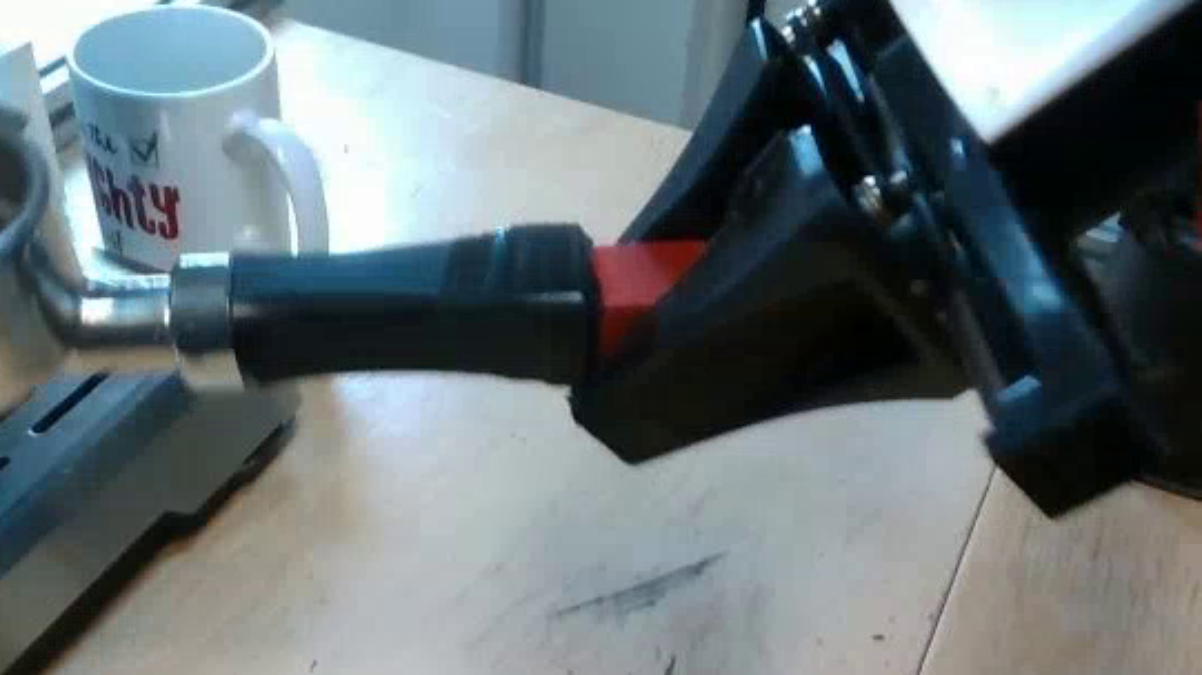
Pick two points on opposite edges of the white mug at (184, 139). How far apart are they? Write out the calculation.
Physical size ≈ 8.1 cm
Endpoints: (88, 160), (279, 120)
Size in pixels = √((279 - 88)² + (160 - 120)²) = 195 px
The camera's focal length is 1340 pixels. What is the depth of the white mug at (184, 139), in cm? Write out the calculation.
Depth = focal length · physical size / size in pixels = 1340 · 8.1 / 195 = 55.7 cm
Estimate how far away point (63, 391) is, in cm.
44.2
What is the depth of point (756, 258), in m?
0.232
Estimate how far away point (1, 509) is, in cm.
40.3
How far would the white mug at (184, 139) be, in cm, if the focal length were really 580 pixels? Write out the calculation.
Depth = focal length · physical size / size in pixels = 580 · 8.1 / 195 = 24.1 cm
